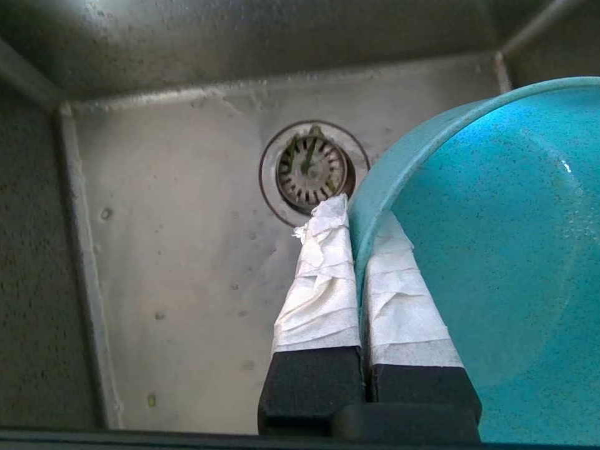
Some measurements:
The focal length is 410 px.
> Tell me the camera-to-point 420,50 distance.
41.5 cm.
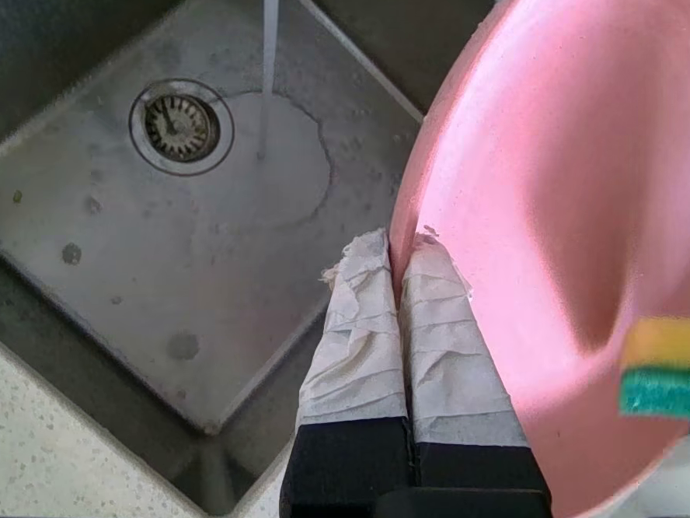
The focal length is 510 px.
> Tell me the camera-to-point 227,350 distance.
55.9 cm.
